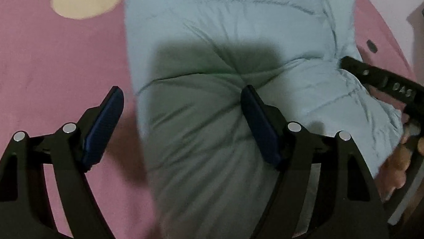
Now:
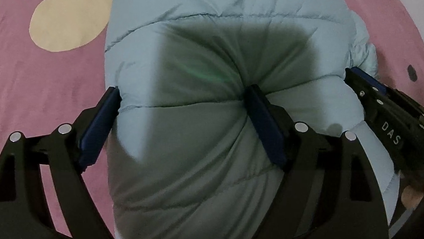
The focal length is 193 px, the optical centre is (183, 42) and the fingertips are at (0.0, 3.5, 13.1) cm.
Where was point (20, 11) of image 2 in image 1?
out of view
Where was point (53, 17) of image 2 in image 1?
out of view
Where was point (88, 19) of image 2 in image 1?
out of view
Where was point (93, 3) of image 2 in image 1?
out of view
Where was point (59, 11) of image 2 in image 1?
out of view
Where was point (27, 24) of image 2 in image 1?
[47, 5]
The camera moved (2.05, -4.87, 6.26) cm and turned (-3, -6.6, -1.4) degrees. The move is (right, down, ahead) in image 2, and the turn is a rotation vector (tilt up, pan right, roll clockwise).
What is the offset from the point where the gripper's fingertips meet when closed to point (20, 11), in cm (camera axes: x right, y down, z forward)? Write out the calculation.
In image 1: out of view, so can't triangulate
Estimated depth: about 17.9 cm
Right of the camera: about -21.2 cm
Down from the camera: about -4.1 cm
From the fingertips = (right, down, depth) - fingertips = (-21.2, -4.1, 17.9) - (0.0, 3.5, 13.1) = (-21.2, -7.6, 4.8) cm
Between the fingers? no
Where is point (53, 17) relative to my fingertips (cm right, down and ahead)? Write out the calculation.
In image 1: out of view, so can't triangulate
Estimated depth: about 17.6 cm
Right of the camera: about -14.4 cm
Down from the camera: about -2.8 cm
From the fingertips = (right, down, depth) - fingertips = (-14.4, -2.8, 17.6) - (0.0, 3.5, 13.1) = (-14.4, -6.3, 4.5) cm
Between the fingers? no
